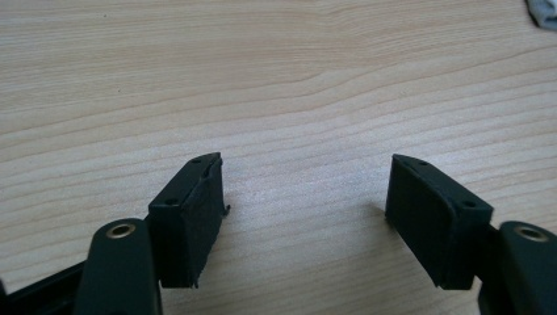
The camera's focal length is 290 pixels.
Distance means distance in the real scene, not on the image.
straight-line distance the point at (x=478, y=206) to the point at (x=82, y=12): 0.212 metres.
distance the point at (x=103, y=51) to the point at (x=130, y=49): 0.014 metres.
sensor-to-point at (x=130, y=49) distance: 0.150 metres.
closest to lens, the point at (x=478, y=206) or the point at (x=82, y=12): The point at (x=478, y=206).
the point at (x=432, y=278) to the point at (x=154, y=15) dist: 0.186 metres.
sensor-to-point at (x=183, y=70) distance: 0.143 metres.
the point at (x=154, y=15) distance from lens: 0.166 metres.
